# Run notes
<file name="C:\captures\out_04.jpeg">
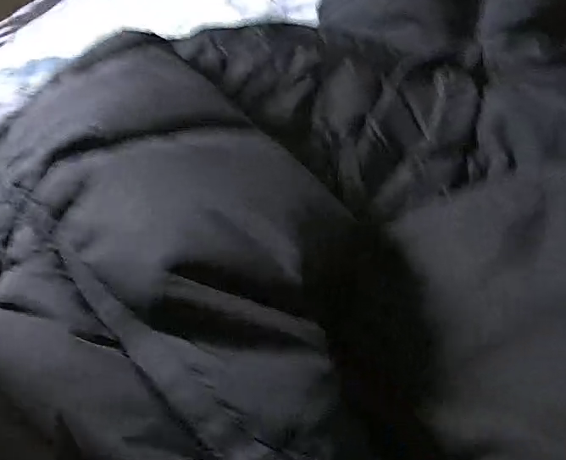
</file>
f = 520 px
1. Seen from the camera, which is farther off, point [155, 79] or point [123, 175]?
point [155, 79]
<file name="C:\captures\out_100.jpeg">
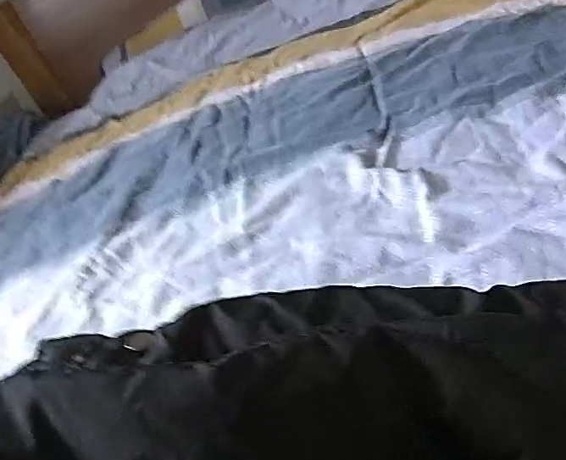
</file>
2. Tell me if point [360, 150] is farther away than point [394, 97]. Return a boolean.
false
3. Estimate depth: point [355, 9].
105.1 centimeters
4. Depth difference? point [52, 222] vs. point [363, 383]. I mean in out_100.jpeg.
70.2 centimeters
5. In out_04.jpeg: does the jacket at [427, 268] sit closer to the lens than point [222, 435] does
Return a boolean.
false
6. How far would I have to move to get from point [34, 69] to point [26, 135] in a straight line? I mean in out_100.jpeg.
26.2 centimeters
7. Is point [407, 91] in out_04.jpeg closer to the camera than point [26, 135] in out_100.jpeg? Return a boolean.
true
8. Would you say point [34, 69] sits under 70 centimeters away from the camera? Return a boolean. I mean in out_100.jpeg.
false
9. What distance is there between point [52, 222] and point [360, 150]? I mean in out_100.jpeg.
54.1 centimeters
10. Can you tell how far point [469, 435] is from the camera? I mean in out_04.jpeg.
10.8 centimeters
